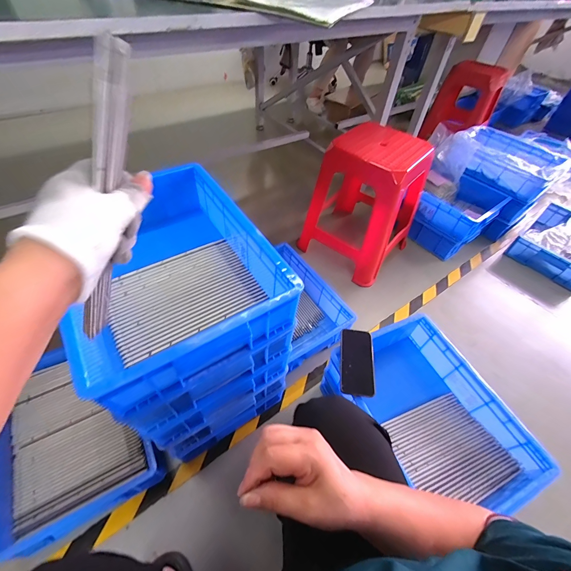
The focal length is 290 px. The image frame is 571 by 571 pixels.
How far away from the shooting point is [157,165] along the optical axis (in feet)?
6.77

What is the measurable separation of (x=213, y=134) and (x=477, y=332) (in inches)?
74.61

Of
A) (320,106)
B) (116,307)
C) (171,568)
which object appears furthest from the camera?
(320,106)

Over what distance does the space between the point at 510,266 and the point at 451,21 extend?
936 millimetres

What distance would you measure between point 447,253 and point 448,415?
714mm

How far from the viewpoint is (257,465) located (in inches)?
10.61

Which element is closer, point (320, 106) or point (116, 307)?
point (116, 307)

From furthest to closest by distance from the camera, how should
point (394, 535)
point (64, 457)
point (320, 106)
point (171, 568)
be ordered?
point (320, 106), point (64, 457), point (171, 568), point (394, 535)

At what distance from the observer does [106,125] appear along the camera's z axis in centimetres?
22.0

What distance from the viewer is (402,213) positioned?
1.17 meters

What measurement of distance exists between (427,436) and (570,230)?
111.9 centimetres

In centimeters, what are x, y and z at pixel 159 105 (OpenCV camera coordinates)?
(-96.2, -138.1, 221.2)

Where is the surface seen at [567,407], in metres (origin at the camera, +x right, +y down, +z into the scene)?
(0.848, 0.367, 0.869)

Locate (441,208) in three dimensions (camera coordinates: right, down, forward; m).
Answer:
(0.603, -0.299, 1.116)

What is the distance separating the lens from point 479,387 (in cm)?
67.4

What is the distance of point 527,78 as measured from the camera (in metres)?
1.89

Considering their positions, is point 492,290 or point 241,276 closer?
point 241,276

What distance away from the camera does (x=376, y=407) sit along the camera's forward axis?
2.447 feet

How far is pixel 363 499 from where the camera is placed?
10.76 inches

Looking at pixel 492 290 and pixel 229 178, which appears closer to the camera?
pixel 492 290

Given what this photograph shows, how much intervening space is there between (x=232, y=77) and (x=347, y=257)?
1884 mm

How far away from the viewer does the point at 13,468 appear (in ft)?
2.12

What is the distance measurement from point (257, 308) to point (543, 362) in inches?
42.97
